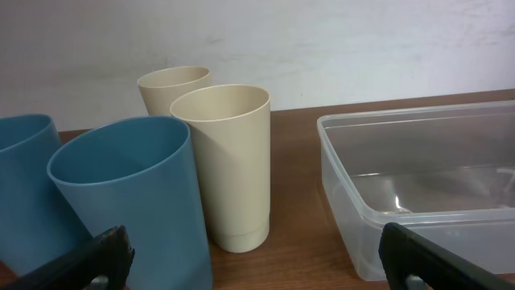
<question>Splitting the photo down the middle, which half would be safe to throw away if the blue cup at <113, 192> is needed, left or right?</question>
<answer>Right.</answer>
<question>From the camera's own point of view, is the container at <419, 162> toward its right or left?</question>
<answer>Right.</answer>
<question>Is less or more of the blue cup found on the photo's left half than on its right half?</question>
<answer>More.</answer>
